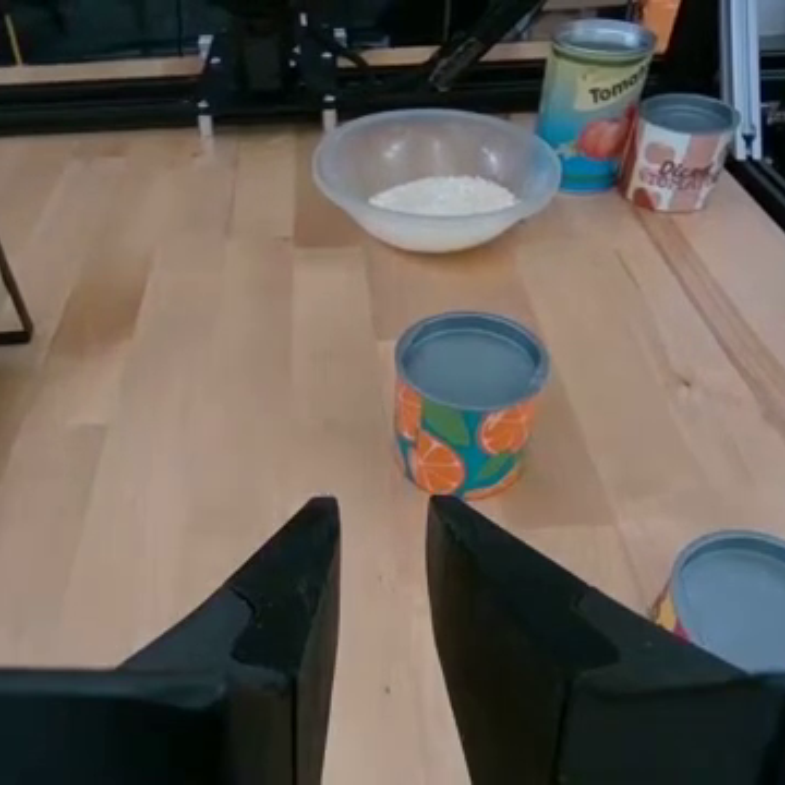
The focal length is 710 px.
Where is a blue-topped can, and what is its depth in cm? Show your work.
Position in the image: (600, 62)
Endpoints: (543, 93), (632, 115)
Apparent size = sqrt((632 - 543)**2 + (115 - 93)**2) = 92 px
True size ~ 6.1 cm
Depth = focal length * true size / apparent size = 710 * 6.1 / 92 = 47.1 cm
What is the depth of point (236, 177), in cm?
54.6
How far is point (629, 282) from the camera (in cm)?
43.0
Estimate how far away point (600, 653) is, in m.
0.061
